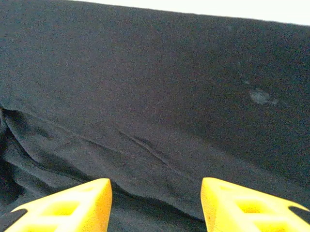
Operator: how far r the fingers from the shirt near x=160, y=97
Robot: roughly 61 millimeters
